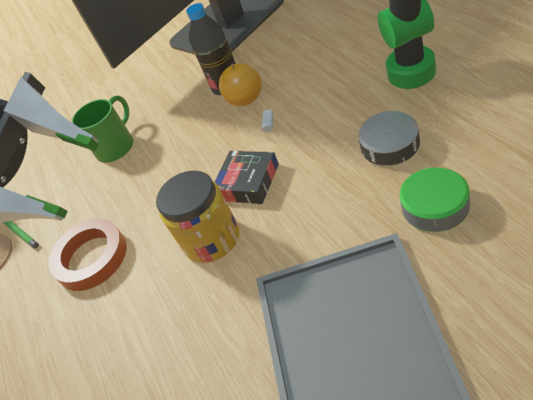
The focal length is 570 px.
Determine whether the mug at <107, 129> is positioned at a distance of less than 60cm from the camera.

no

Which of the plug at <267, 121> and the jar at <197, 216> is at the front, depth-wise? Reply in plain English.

Closer: the jar

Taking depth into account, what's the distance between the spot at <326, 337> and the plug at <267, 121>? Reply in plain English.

The distance is about 40.1cm.

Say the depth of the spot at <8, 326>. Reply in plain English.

81.6cm, roughly.

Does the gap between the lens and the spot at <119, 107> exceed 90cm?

yes

